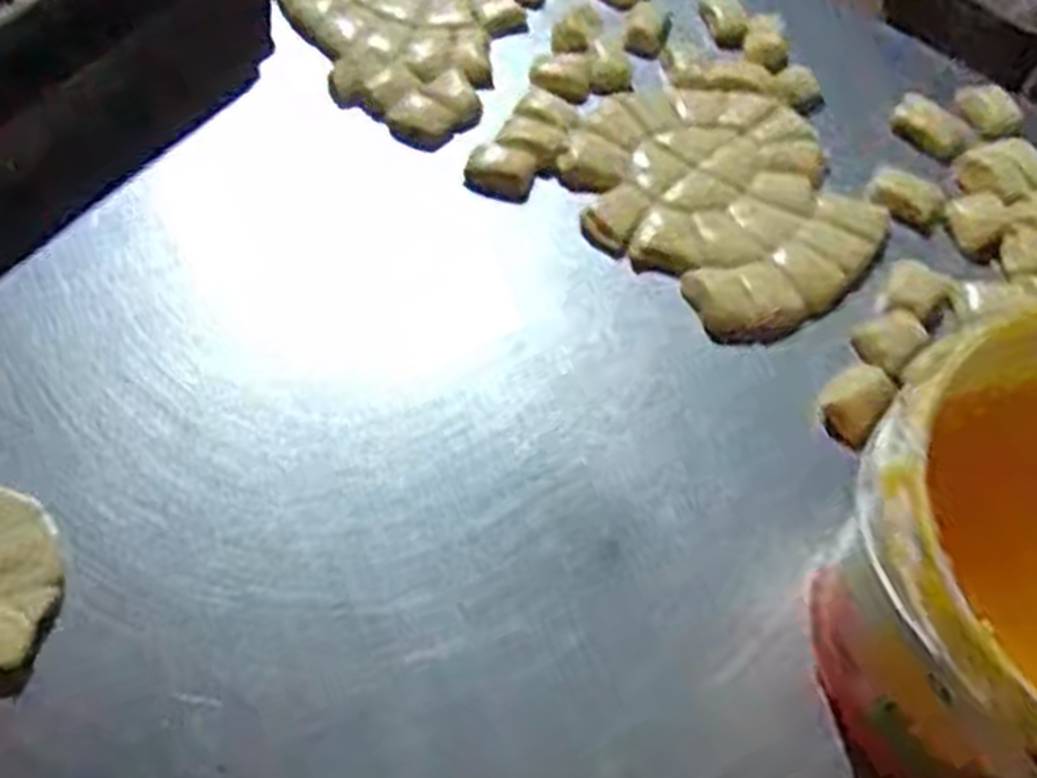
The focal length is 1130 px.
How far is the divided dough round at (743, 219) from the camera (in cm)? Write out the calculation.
Edge pixels: (600, 99), (846, 295)
True size: about 20.2 cm
Size in pixels = sqrt((846 - 600)^2 + (295 - 99)^2) = 315 px
Depth = focal length * true size / size in pixels = 1130 * 20.2 / 315 = 72.5 cm
